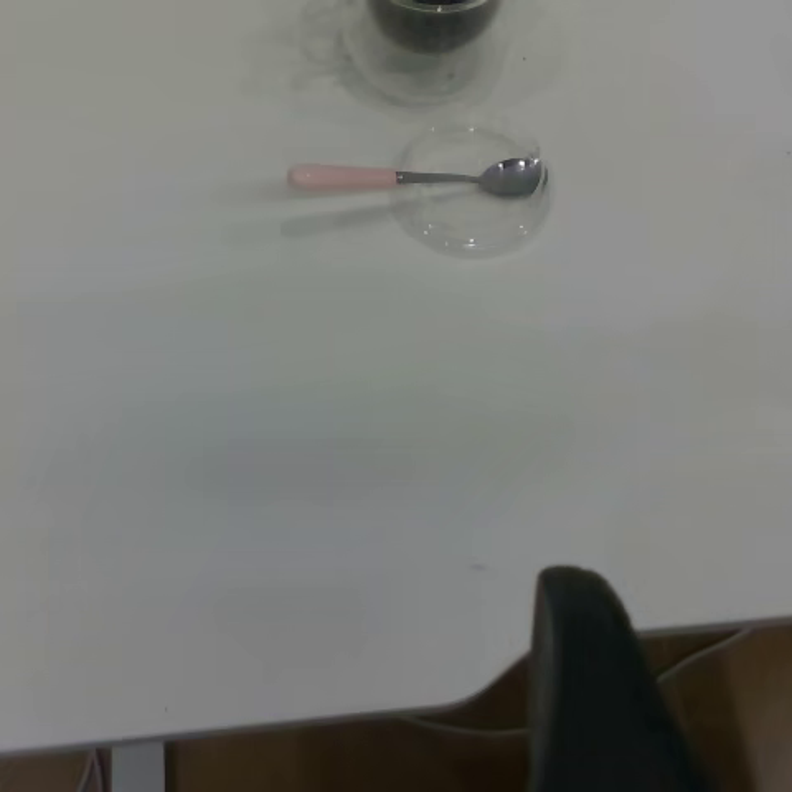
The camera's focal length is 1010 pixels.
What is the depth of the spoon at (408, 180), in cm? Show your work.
True span ≈ 13.9 cm
Endpoints: (291, 184), (542, 176)
Apparent span = √((542 - 291)² + (184 - 176)²) = 251 px
Depth = focal length · true span / apparent span = 1010 · 13.9 / 251 = 55.9 cm
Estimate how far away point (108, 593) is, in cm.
46.4
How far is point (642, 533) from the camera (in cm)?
48.0
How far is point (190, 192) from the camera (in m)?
0.56
